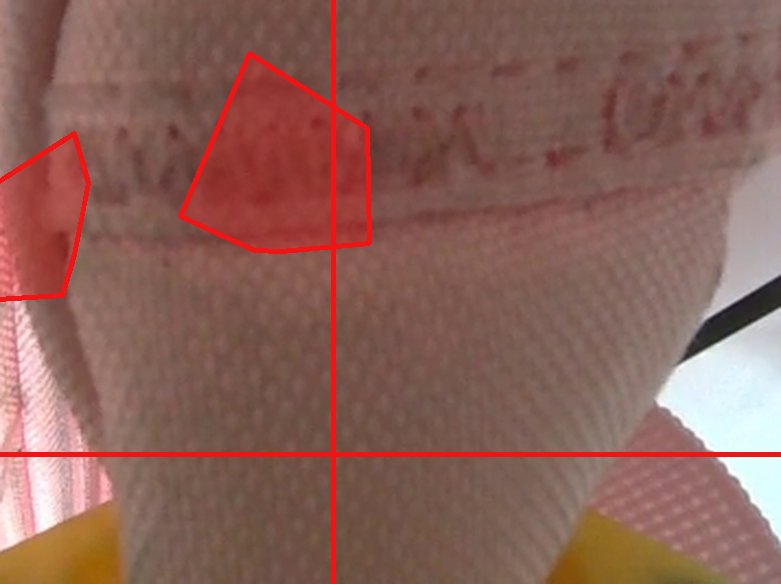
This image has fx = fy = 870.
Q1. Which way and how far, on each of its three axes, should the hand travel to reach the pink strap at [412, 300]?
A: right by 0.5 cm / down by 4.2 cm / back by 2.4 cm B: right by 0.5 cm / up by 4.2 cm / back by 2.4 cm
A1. B

